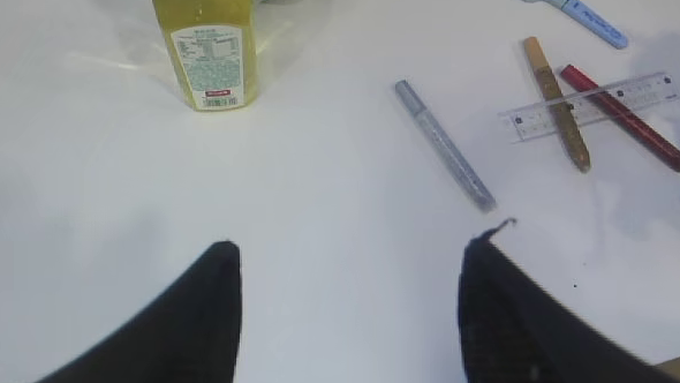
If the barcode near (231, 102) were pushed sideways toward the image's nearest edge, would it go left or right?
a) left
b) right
a) left
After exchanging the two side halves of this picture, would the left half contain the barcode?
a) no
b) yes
a) no
